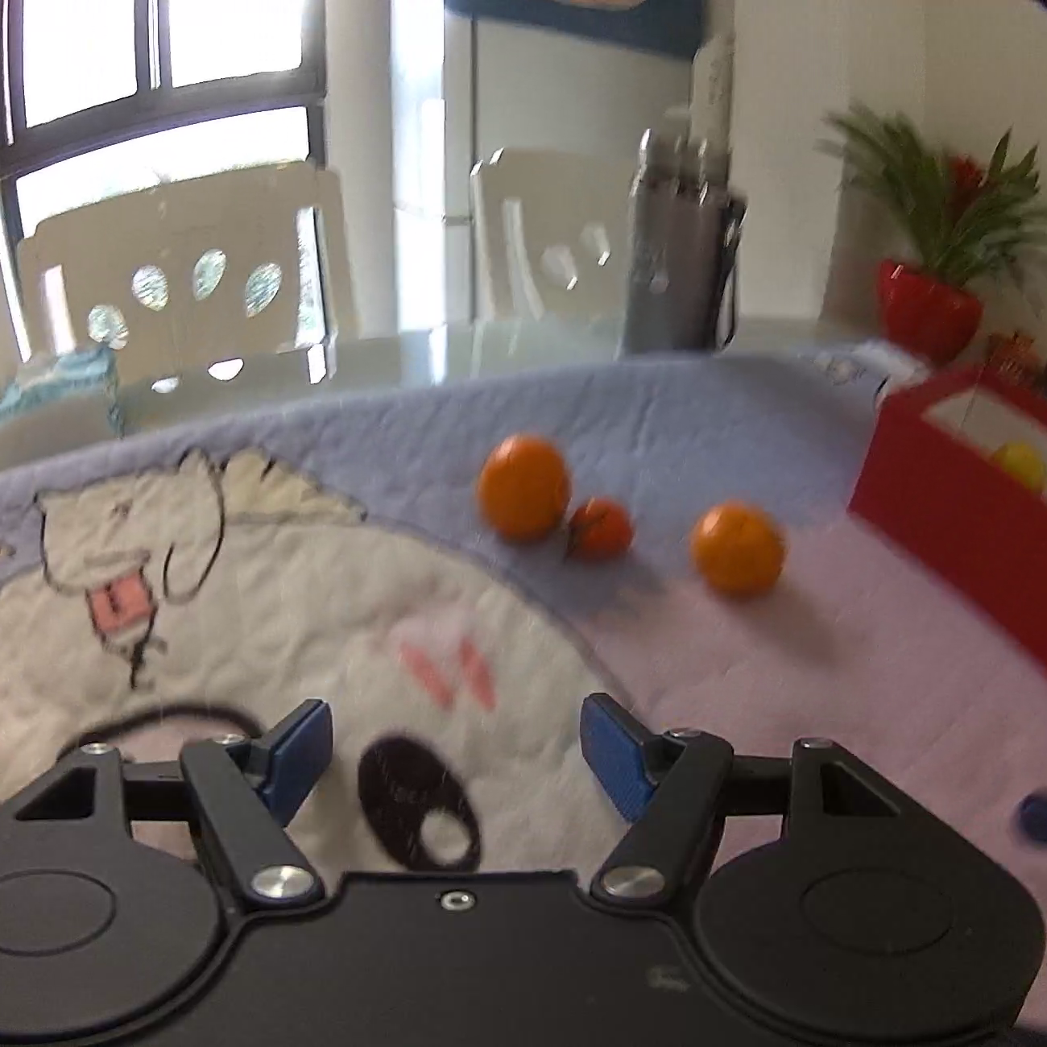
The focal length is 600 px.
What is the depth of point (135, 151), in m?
1.250
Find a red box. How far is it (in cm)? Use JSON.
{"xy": [944, 496], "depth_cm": 20.0}
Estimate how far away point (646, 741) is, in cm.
10.1
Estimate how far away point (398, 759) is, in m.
0.159
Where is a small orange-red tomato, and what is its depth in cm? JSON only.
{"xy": [599, 532], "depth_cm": 22.1}
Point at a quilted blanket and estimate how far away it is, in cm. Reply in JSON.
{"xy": [147, 594], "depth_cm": 20.6}
